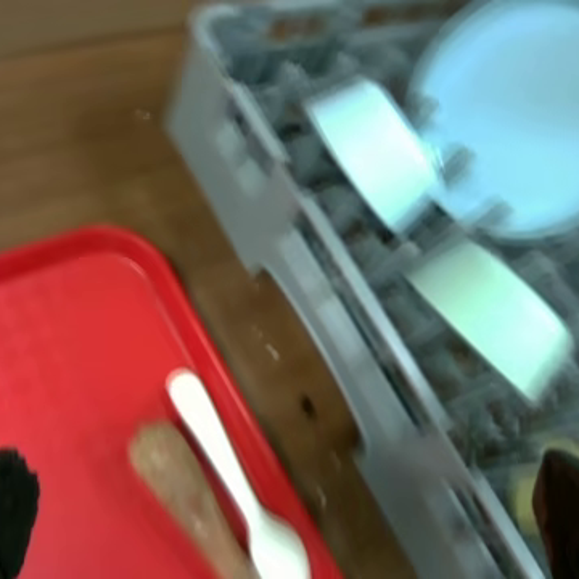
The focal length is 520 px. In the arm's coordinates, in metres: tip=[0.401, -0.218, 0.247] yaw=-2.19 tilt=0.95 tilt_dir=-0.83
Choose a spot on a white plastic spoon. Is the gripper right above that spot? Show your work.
White plastic spoon: at (275, 547)
Where the gripper would land: (157, 529)
Gap right in the picture ≈ 0.072 m
Gap up in the picture ≈ -0.009 m
Picture right, in the arm's axes = (cos(yaw), sin(yaw)) = (cos(-2.19), sin(-2.19)) = (-0.580, -0.814)
Picture up, in the arm's axes = (-sin(yaw), cos(yaw)) = (0.814, -0.580)
Move = gap right * picture right + gap up * picture up = 0.072 * (-0.580, -0.814) + (-0.009) * (0.814, -0.580) = (-0.049, -0.053) m
Target = tip + move = (0.401, -0.218) + (-0.049, -0.053) = (0.352, -0.271) m
Length of the move = sqrt((-0.049)^2 + (-0.053)^2) = 0.072 m
Lined up (within 0.02 m)? 0.072 >= 0.02, so no
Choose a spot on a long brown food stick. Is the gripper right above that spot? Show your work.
Long brown food stick: at (164, 460)
Where the gripper would land: (157, 529)
Gap right in the picture ≈ -0.002 m
Gap up in the picture ≈ 0.035 m
Picture right, in the arm's axes = (cos(yaw), sin(yaw)) = (cos(-2.19), sin(-2.19)) = (-0.580, -0.814)
Picture up, in the arm's axes = (-sin(yaw), cos(yaw)) = (0.814, -0.580)
Move = gap right * picture right + gap up * picture up = -0.002 * (-0.580, -0.814) + 0.035 * (0.814, -0.580) = (0.030, -0.019) m
Target = tip + move = (0.401, -0.218) + (0.030, -0.019) = (0.431, -0.237) m
Length of the move = sqrt(0.030^2 + (-0.019)^2) = 0.036 m
Lined up (within 0.02 m)? 0.036 >= 0.02, so no
